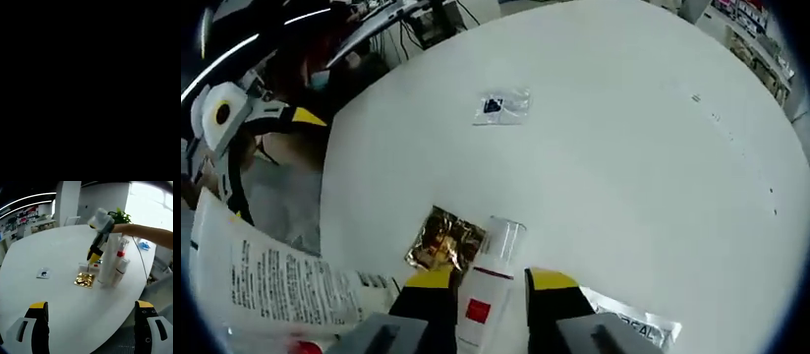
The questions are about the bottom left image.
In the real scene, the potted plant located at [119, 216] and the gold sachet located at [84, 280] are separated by ninety-nine centimetres, point to point.
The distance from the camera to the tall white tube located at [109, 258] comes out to eighteen centimetres.
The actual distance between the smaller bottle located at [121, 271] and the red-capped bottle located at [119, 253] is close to five centimetres.
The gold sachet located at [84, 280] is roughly six centimetres across.
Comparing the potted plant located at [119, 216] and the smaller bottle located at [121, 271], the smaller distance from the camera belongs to the smaller bottle.
